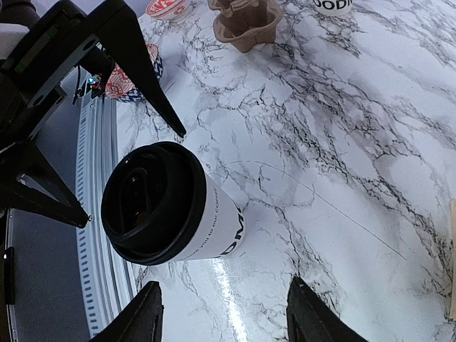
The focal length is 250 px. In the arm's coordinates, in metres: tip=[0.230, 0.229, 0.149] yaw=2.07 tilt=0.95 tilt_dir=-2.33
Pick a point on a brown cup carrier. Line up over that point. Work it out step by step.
Brown cup carrier: at (246, 23)
Going straight down, the gripper lands at: (283, 281)
Error right in the image ≈ -0.008 m
Error up in the image ≈ 0.374 m
Image right, in the arm's axes = (cos(yaw), sin(yaw)) = (cos(2.07), sin(2.07)) = (-0.479, 0.878)
Image up, in the arm's axes = (-sin(yaw), cos(yaw)) = (-0.878, -0.479)
Move = error right × image right + error up × image up = -0.008 × (-0.479, 0.878) + 0.374 × (-0.878, -0.479) = (-0.325, -0.186) m
Target = tip + move = (0.230, 0.229) + (-0.325, -0.186) = (-0.095, 0.043) m
Distance to move = √((-0.325)² + (-0.186)²) = 0.374 m
Lined up before the move (within 0.02 m)? 0.374 ≥ 0.02, so no
